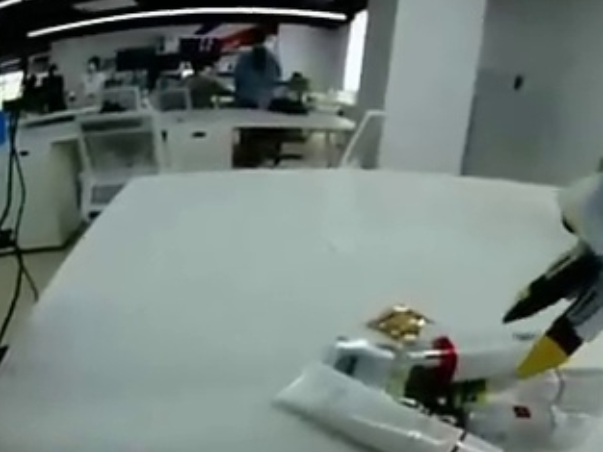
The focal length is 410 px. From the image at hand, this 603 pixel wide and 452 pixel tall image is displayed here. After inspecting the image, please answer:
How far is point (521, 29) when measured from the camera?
117.89 inches

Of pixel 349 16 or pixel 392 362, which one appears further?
pixel 349 16

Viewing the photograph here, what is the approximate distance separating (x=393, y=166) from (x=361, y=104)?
613 mm

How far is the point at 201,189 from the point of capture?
1001 millimetres

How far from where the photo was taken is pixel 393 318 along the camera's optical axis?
18.28 inches

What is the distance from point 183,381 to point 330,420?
0.147 metres

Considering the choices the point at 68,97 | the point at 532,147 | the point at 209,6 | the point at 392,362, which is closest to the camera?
the point at 392,362

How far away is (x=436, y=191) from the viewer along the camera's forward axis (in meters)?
1.083

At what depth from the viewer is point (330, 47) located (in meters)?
5.708

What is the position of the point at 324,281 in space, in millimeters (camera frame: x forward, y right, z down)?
(553, 31, 76)

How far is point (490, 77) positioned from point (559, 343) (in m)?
3.824

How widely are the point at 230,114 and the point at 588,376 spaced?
294.1 cm

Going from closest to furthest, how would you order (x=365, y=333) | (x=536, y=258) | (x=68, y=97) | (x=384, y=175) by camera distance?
(x=365, y=333), (x=536, y=258), (x=384, y=175), (x=68, y=97)

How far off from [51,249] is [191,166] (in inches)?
43.28

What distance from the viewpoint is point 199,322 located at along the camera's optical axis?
1.490 feet

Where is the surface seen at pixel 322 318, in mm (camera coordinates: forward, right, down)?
(467, 24, 107)

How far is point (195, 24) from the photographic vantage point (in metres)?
5.261

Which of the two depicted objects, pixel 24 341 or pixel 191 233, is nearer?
pixel 24 341

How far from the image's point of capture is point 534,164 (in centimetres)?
298.1

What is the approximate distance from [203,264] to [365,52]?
9.874 feet

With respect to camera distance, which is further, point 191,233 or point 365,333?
point 191,233

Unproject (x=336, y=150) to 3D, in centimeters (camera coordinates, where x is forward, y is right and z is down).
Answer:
(352.2, 28.7, -65.8)

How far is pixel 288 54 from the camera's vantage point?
223.58 inches
